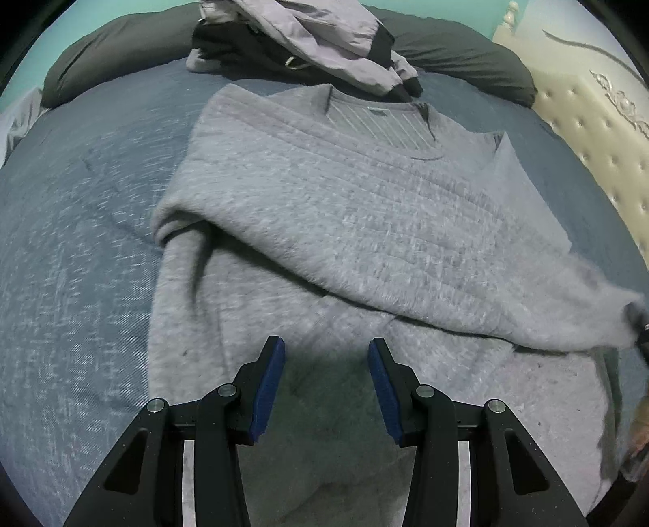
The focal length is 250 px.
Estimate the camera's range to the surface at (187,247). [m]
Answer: Estimated at 0.125m.
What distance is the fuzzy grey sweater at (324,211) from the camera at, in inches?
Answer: I'd estimate 5.9in.
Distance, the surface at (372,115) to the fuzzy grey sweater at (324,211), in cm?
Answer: Best guess: 22.6cm.
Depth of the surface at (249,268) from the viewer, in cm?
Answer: 14.6cm or so.
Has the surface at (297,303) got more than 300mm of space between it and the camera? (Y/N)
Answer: N.
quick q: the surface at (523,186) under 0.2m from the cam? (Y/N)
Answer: N.
